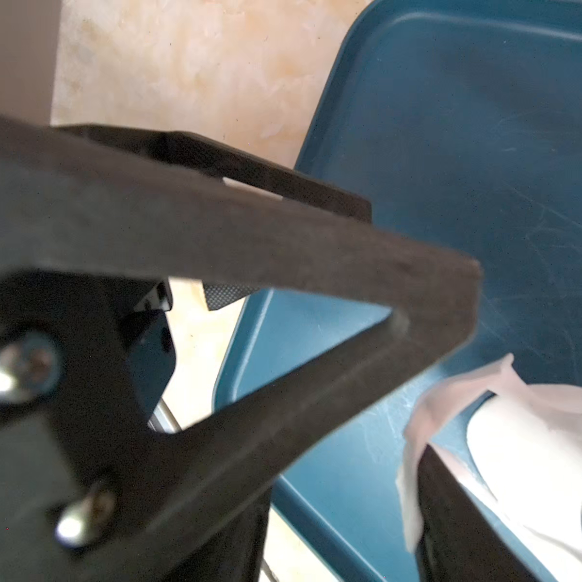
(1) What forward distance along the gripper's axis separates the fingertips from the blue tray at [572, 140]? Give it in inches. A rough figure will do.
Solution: 3 inches along the approach axis.
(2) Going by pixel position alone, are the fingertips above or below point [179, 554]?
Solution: In the picture, the fingertips are above point [179, 554].
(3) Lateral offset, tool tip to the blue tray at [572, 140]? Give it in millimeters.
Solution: About 97 millimeters right.
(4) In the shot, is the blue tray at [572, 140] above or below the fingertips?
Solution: In the shot, the blue tray at [572, 140] is above the fingertips.
